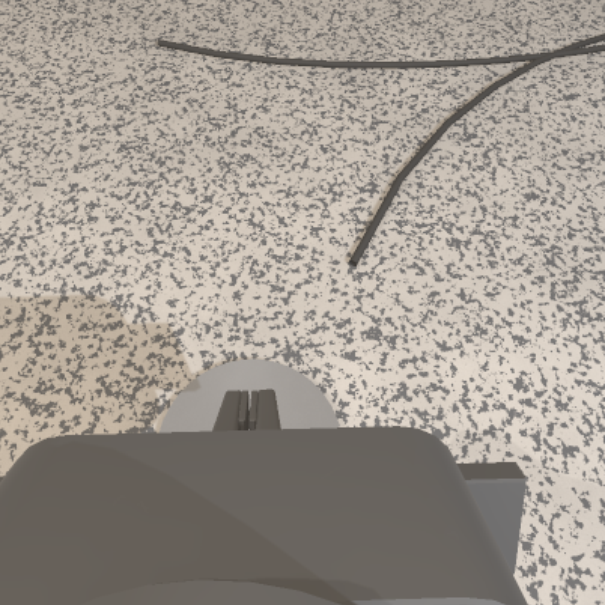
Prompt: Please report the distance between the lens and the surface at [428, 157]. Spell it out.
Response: fourteen inches

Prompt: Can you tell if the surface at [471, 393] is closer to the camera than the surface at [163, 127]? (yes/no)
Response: yes

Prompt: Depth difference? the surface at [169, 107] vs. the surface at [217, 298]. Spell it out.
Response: three inches

